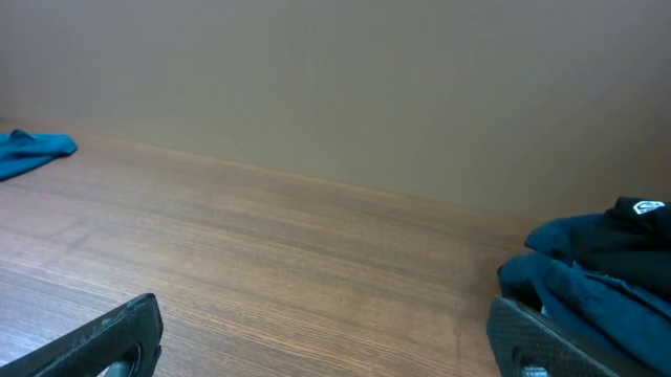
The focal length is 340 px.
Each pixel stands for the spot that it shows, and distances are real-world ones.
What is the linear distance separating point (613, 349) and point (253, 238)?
0.375 metres

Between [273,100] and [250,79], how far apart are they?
0.054m

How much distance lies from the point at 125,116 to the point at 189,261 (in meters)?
0.466

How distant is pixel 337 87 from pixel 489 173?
0.972ft

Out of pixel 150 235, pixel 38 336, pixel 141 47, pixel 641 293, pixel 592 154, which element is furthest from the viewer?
pixel 141 47

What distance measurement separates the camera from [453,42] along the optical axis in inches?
19.80

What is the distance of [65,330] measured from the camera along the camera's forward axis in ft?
0.968

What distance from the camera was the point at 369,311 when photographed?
354 millimetres

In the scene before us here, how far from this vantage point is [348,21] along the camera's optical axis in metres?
0.524

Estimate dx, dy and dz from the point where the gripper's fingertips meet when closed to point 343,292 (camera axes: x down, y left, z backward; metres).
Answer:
(0.082, -0.013, -0.282)

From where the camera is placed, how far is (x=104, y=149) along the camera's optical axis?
0.668 m

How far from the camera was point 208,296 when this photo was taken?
1.143 feet

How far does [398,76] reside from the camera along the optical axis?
0.543 metres

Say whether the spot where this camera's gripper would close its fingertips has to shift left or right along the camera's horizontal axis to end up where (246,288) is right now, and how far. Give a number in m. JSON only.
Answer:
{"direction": "left", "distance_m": 0.092}

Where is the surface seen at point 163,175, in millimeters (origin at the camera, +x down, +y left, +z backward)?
(-21, 296, -594)

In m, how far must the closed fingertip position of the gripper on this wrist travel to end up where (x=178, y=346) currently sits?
0.260

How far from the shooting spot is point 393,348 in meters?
0.317

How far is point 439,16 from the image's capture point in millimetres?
493

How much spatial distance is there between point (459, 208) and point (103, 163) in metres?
0.643

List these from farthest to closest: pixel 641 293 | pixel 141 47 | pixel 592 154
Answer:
pixel 141 47 → pixel 592 154 → pixel 641 293

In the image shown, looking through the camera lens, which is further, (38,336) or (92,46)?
(92,46)

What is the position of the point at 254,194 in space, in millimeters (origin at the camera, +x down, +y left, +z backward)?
(11, 129, -565)

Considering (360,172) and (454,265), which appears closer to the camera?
(454,265)

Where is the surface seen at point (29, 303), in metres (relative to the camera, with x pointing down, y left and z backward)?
(0.109, 0.284, -0.316)

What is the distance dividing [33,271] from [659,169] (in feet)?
2.739

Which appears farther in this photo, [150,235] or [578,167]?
[578,167]

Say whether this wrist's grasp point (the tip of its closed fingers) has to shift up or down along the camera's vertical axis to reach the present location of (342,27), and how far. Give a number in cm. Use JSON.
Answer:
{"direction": "up", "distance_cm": 28.5}
